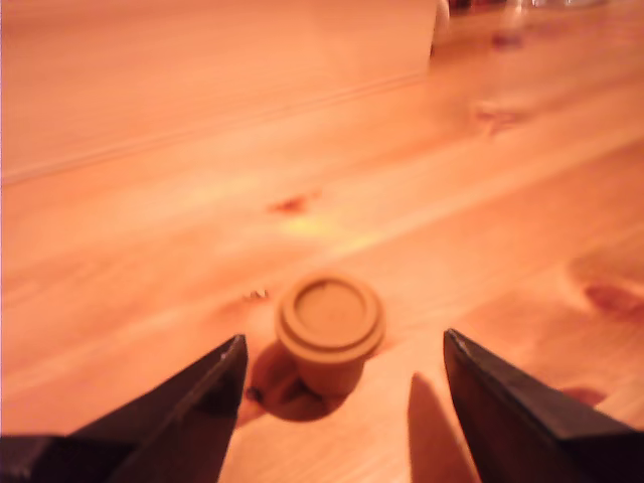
Input: What distance separates the tabletop near [201, 200] from point [334, 313] (metres)?
Output: 0.112
Input: What's the range from the camera to the tabletop near [201, 200] (metres)?
Output: 0.209
Input: What's the 3D distance point [612, 356] to point [533, 97] (metres)?
Output: 0.198
Input: Measure how far point [8, 180] and point [121, 17] are from each other. Use metres.
Output: 0.094
Input: Please tell me the depth of point [8, 180] as seen from the camera. Use metres.
Output: 0.217
Input: What's the distance to point [334, 313] from the camera position (metres)?
Output: 0.122
